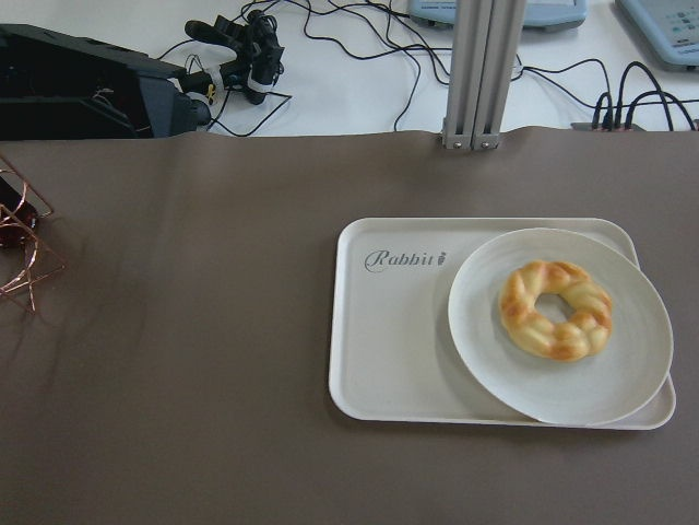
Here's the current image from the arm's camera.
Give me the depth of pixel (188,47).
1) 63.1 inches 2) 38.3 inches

2

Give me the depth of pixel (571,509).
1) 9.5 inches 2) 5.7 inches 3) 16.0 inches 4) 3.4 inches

3

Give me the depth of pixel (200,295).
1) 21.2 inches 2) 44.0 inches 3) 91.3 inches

1

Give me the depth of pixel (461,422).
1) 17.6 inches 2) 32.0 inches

1

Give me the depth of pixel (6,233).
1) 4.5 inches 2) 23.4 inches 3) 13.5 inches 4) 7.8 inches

2

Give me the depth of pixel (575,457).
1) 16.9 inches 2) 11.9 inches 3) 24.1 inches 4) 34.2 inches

1

